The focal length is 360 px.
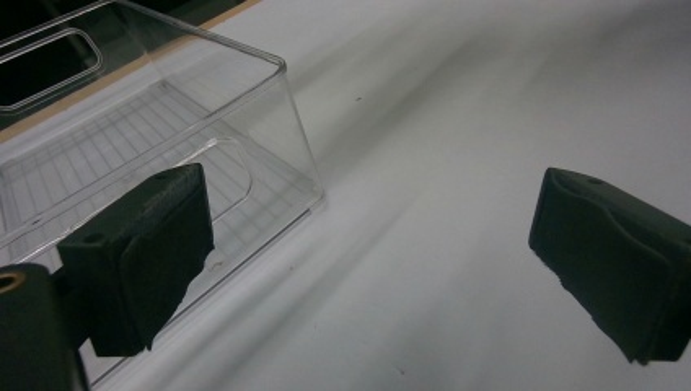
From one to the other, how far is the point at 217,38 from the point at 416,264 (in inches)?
5.74

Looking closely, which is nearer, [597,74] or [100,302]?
[100,302]

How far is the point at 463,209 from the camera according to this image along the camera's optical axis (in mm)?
173

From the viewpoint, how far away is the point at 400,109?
23.8cm

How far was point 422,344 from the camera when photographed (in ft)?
0.44

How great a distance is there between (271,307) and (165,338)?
0.05 m

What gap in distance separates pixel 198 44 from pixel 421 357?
0.19m

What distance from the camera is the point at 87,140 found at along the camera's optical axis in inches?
11.41

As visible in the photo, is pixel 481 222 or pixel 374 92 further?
pixel 374 92

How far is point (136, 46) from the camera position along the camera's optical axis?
31.6 centimetres

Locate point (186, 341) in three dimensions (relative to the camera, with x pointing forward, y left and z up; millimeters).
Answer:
(153, 69, -63)

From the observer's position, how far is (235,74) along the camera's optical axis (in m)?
0.18

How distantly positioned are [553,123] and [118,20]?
33.8cm

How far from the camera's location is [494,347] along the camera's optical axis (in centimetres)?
12.8

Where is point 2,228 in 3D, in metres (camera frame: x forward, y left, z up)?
(0.234, 0.229, -0.022)

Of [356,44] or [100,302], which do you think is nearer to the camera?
[100,302]

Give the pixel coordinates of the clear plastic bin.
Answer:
(286, 137)

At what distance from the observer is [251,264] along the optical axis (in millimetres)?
175
